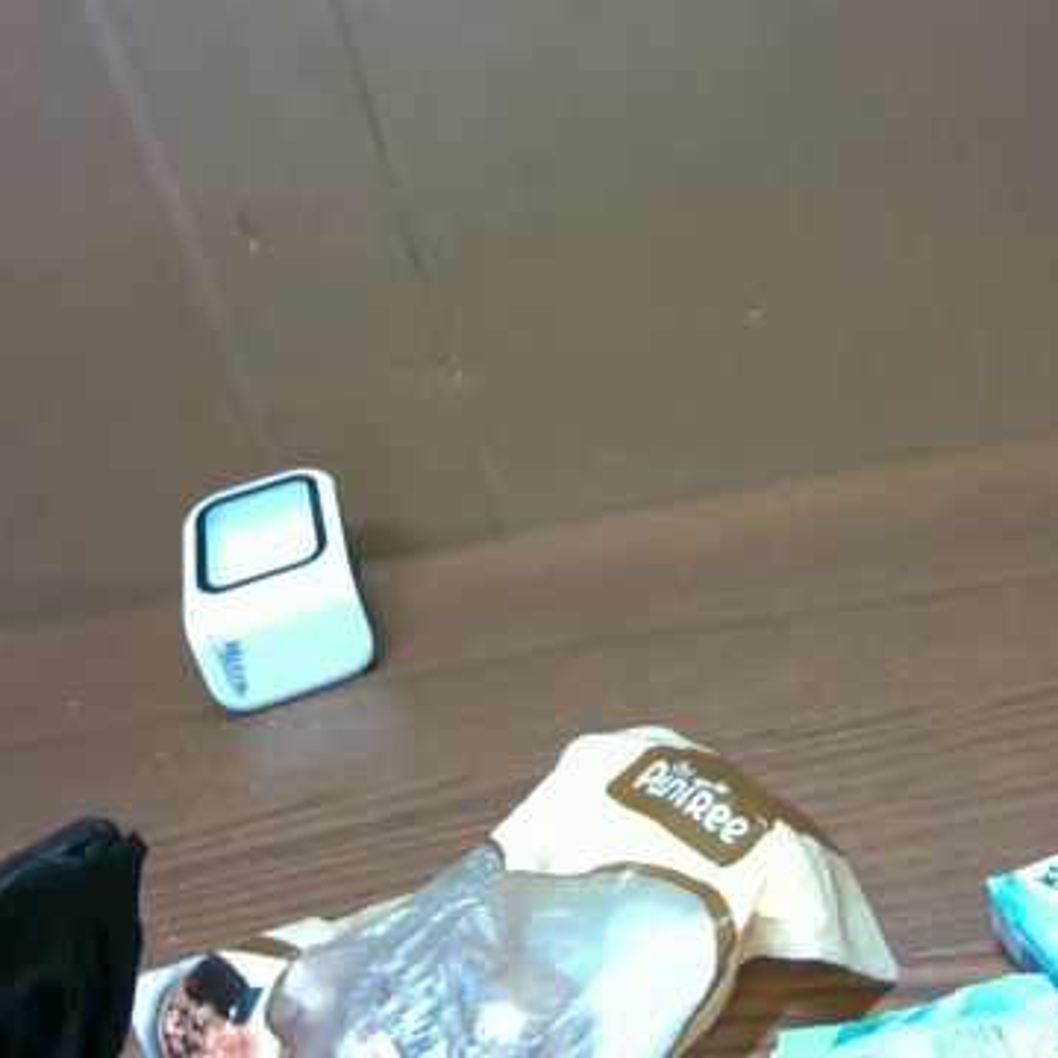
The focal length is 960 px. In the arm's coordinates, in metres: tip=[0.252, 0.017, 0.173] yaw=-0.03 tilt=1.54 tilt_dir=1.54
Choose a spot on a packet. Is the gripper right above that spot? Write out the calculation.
Packet: at (653, 877)
Spot straight below the gripper: below the picture
Gap right in the picture: about -0.032 m
Gap up in the picture: about 0.151 m
Picture right, in the arm's axes = (cos(yaw), sin(yaw)) = (cos(-0.03), sin(-0.03)) = (1.000, -0.030)
Picture up, in the arm's axes = (-sin(yaw), cos(yaw)) = (0.030, 1.000)
Move = gap right * picture right + gap up * picture up = -0.032 * (1.000, -0.030) + 0.151 * (0.030, 1.000) = (-0.027, 0.152) m
Goal = tip + move = (0.252, 0.017) + (-0.027, 0.152) = (0.225, 0.169) m
Distance to move = sqrt((-0.027)^2 + 0.152^2) = 0.154 m
Lined up (within 0.02 m)? 0.154 >= 0.02, so no
